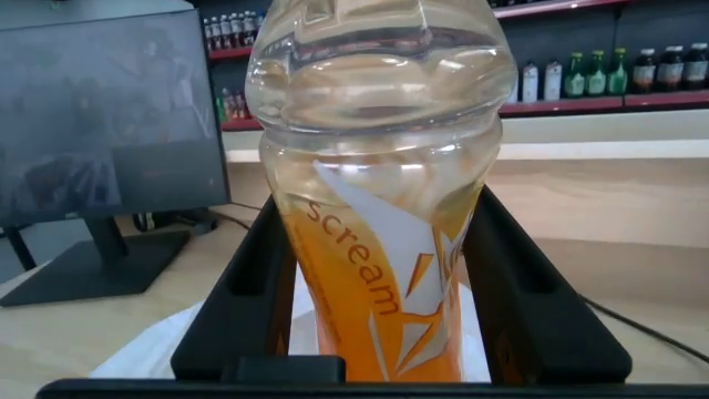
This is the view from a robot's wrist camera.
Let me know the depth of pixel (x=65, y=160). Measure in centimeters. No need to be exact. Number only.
53
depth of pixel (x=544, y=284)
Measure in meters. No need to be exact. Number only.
0.08
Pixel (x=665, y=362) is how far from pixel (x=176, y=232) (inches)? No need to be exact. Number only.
28
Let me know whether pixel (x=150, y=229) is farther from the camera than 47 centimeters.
Yes
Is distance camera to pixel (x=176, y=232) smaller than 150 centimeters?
Yes
